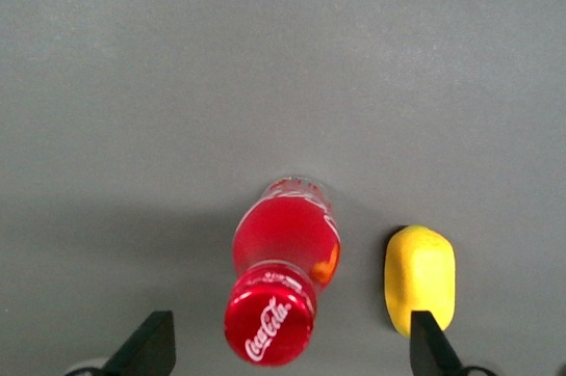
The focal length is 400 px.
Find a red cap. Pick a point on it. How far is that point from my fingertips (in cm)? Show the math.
Where the fingertips would meet: pixel (287, 318), depth ≈ 15.5 cm
Red cap: pixel (269, 316), depth ≈ 11.6 cm
Ahead = object depth - fingertip depth = 11.6 - 15.5 = -3.9 cm
Right of the fingertips ≈ -0.3 cm
Down from the fingertips ≈ -1.4 cm
Total distance = √(ahead² + right² + down²) = √((-3.9)² + (-0.3)² + (-1.4)²) = 4.2 cm
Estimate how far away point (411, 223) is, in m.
0.302
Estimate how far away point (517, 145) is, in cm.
29.7
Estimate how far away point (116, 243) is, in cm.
30.1
